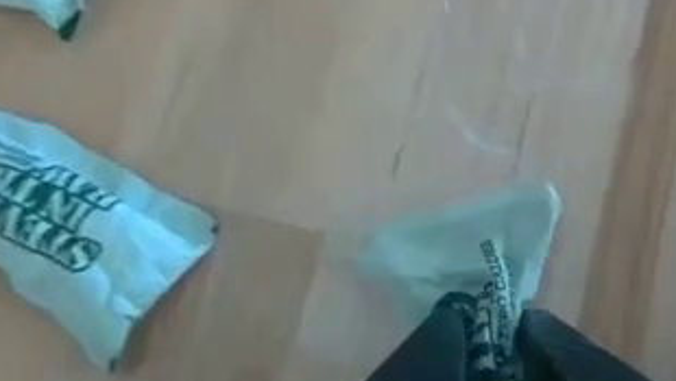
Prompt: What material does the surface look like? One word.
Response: Wood

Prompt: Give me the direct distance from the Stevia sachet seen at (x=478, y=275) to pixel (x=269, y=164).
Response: It's about 0.042 metres.

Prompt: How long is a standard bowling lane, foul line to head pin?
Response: 60 feet (about 18.3 m)

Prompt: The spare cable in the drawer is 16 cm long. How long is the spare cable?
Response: The spare cable is 16 cm long.

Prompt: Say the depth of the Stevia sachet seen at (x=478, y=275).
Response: Approximately 0.111 metres.

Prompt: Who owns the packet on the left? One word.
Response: Unknown

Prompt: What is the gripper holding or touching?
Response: A pale green packet

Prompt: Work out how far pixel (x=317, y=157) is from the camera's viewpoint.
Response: Somewhere near 0.125 metres.

